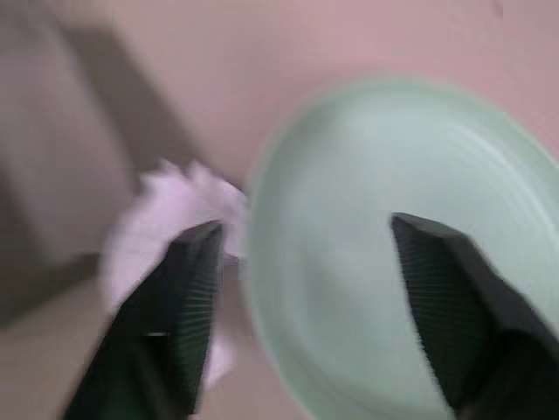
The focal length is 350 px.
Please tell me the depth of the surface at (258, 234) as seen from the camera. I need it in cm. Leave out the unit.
16.1
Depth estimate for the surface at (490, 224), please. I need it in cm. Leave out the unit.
21.7
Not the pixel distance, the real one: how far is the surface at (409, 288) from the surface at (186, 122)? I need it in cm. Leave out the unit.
15.4
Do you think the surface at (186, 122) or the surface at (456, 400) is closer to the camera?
surface at (456, 400)
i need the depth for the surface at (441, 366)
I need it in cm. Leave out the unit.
7.4
